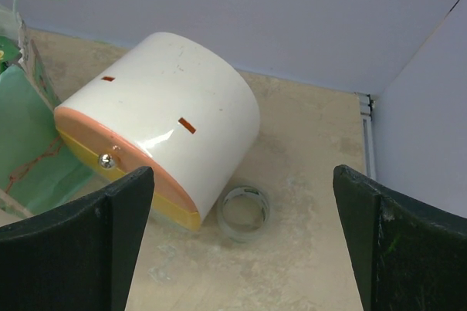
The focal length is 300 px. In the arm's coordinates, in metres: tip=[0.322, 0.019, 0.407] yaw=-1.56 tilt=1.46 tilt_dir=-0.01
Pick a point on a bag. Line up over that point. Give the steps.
Bag: pixel (38, 175)
Going straight down, the gripper lands at: (216, 280)
Offset right in the picture ≈ -0.264 m
Offset up in the picture ≈ 0.121 m
Picture right, in the arm's axes = (cos(yaw), sin(yaw)) = (cos(-1.56), sin(-1.56)) = (0.011, -1.000)
Picture up, in the arm's axes = (-sin(yaw), cos(yaw)) = (1.000, 0.011)
Move = offset right × picture right + offset up × picture up = -0.264 × (0.011, -1.000) + 0.121 × (1.000, 0.011) = (0.118, 0.265) m
Target = tip + move = (0.322, 0.019) + (0.118, 0.265) = (0.440, 0.284) m
Distance to move = √(0.118² + 0.265²) = 0.290 m
Lined up already (within 0.02 m)? 0.290 ≥ 0.02, so no
